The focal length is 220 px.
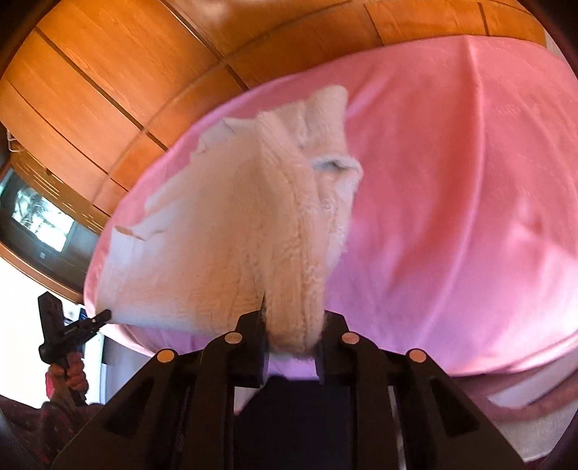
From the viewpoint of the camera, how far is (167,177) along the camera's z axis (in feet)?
1.66

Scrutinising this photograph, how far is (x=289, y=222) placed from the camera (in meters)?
0.12

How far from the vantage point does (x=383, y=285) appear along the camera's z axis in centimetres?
13.9

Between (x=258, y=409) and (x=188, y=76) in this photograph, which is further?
(x=188, y=76)

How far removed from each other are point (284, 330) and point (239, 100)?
59.1cm

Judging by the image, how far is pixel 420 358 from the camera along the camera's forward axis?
0.07 metres

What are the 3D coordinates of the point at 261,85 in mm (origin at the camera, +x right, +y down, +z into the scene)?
(-71, -409, 474)

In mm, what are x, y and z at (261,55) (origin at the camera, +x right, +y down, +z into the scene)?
(-70, -469, 408)

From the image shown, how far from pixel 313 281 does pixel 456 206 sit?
0.387ft

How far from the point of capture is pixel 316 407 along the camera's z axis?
188 millimetres

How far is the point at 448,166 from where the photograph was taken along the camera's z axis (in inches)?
5.44

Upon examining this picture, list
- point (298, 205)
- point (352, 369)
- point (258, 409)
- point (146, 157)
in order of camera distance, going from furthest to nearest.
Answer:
point (146, 157), point (258, 409), point (298, 205), point (352, 369)

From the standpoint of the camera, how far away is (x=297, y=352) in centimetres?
9.2

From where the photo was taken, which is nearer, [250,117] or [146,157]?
[250,117]

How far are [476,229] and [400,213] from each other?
0.194 ft

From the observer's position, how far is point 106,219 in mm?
1050

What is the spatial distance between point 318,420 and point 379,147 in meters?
0.28

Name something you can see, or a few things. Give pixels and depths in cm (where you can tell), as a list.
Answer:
- television [36,217]
- sweater [231,246]
- pink blanket [451,217]: 12.4 cm
